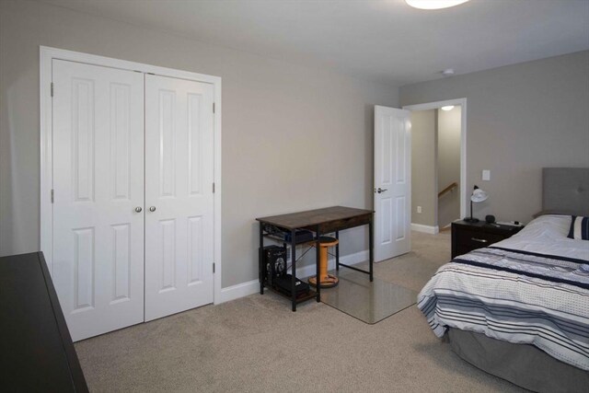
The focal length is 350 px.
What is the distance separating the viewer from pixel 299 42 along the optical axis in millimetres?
3082

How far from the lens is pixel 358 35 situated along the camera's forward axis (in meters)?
2.94

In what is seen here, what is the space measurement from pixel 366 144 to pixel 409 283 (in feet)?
6.04

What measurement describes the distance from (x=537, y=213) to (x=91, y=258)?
427 centimetres

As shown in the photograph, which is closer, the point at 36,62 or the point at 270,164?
the point at 36,62

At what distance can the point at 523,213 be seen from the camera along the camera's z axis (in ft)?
12.7

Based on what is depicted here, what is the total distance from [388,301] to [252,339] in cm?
140

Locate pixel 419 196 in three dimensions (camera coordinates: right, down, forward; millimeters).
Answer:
(2311, 0, 6406)

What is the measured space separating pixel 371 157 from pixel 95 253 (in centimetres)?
338

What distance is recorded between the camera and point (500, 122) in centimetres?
400

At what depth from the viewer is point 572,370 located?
1795 mm

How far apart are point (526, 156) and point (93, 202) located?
429 cm

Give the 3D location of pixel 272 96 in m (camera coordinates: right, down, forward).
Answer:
(-0.22, -1.03, 3.54)

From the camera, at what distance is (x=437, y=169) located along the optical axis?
618cm

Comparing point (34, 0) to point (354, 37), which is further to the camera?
point (354, 37)

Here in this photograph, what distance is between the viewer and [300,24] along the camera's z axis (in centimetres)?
269

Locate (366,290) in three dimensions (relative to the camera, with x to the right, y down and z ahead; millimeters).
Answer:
(749, 973, 3582)

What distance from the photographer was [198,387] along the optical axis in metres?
2.04

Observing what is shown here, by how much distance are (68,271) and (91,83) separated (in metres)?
1.39

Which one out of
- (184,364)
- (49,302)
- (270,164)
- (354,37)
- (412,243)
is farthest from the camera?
(412,243)

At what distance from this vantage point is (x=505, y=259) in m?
2.39

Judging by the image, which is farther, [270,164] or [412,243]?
[412,243]

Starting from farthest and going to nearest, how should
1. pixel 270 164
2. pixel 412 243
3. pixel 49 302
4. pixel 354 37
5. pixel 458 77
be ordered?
1. pixel 412 243
2. pixel 458 77
3. pixel 270 164
4. pixel 354 37
5. pixel 49 302
